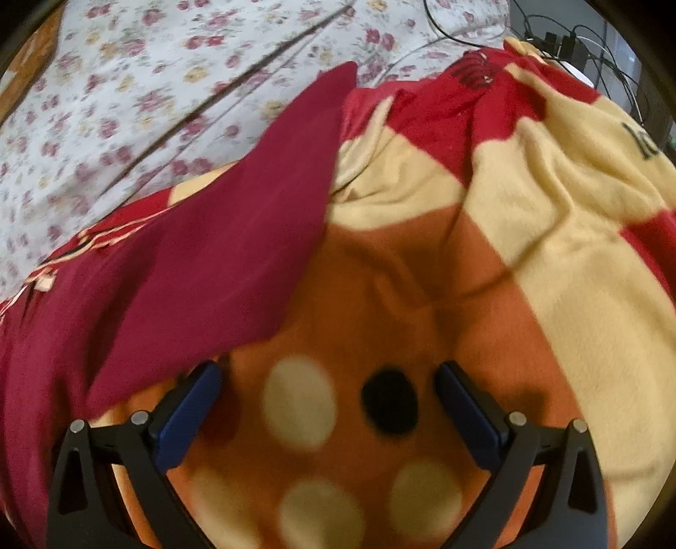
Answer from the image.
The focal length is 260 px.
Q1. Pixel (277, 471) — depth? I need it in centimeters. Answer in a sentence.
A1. From where the picture was taken, pixel (277, 471) is about 8 centimetres away.

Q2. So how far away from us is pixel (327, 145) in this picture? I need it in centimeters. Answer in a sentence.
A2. The range from the camera to pixel (327, 145) is 16 centimetres.

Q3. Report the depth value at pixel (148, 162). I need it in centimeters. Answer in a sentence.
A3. The photo places pixel (148, 162) at a depth of 21 centimetres.

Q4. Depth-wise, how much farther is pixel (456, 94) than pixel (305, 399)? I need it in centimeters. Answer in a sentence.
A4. Subtracting the depth of pixel (305, 399) from that of pixel (456, 94) gives 2 centimetres.

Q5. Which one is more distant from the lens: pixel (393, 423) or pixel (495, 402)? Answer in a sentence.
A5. Of pixel (393, 423) and pixel (495, 402), the camera is farther from pixel (393, 423).

